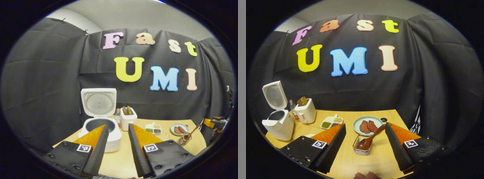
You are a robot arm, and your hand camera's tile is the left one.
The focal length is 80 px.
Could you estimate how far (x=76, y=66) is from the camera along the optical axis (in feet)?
3.175

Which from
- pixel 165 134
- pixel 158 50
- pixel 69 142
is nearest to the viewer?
pixel 69 142

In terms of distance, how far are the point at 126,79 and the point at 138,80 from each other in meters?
0.141

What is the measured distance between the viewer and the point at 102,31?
911 millimetres

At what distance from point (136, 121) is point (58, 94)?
0.905 m

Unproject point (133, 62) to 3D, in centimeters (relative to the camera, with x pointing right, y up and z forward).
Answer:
(17.4, 36.8, 87.3)

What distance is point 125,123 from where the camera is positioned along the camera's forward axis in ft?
2.069

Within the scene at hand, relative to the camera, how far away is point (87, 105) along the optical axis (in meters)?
0.548

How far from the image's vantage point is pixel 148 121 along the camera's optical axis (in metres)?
0.819

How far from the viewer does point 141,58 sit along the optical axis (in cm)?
83.5

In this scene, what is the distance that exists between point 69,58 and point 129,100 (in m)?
1.012

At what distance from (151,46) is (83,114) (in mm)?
1445

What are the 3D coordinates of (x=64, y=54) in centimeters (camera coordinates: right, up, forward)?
(-69.2, 51.6, 73.4)

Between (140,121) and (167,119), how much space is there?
1.320 feet

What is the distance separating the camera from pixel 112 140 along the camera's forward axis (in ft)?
1.051

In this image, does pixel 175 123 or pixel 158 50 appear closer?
pixel 175 123

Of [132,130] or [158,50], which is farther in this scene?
[158,50]

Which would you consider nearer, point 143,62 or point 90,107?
point 90,107

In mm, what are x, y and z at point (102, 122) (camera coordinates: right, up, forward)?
(-136, -296, 573)

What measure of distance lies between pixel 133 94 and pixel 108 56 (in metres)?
0.625

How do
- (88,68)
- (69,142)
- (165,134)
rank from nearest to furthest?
(69,142), (165,134), (88,68)

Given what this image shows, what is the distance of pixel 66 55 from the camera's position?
2.528ft

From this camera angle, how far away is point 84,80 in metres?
1.038
